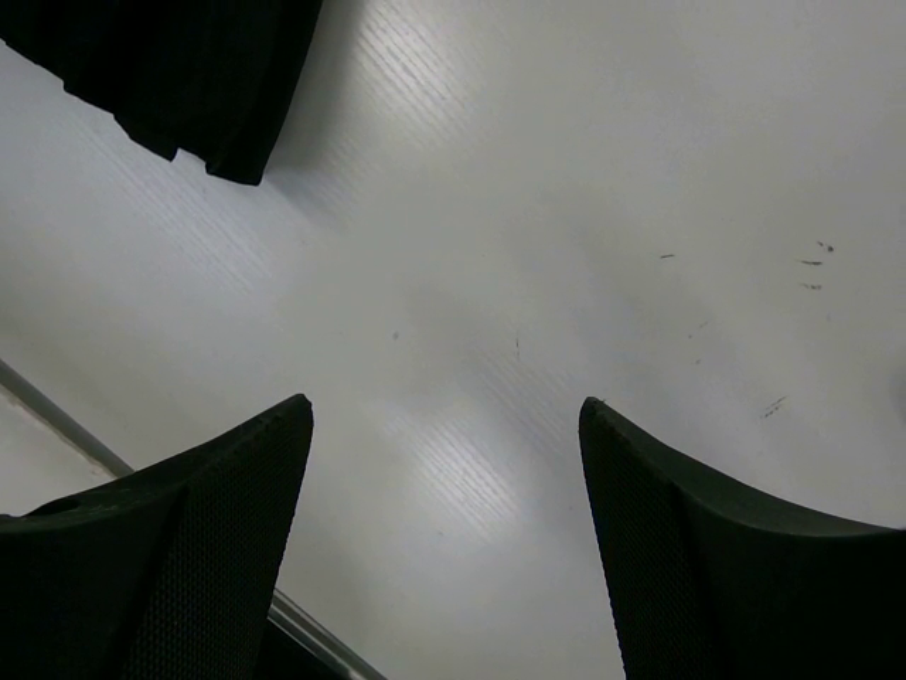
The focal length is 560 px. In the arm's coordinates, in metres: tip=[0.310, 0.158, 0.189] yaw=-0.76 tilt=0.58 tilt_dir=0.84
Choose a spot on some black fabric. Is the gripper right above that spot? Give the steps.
Black fabric: at (196, 77)
Spot straight below the gripper: (464, 281)
Error right in the image ≈ -0.116 m
Error up in the image ≈ 0.102 m
Image right, in the arm's axes = (cos(yaw), sin(yaw)) = (cos(-0.76), sin(-0.76)) = (0.725, -0.689)
Image up, in the arm's axes = (-sin(yaw), cos(yaw)) = (0.689, 0.725)
Move = error right · image right + error up · image up = -0.116 · (0.725, -0.689) + 0.102 · (0.689, 0.725) = (-0.014, 0.154) m
New position = tip + move = (0.310, 0.158) + (-0.014, 0.154) = (0.296, 0.312) m
Distance to move = √((-0.014)² + 0.154²) = 0.155 m
Lined up (within 0.02 m)? 0.155 ≥ 0.02, so no
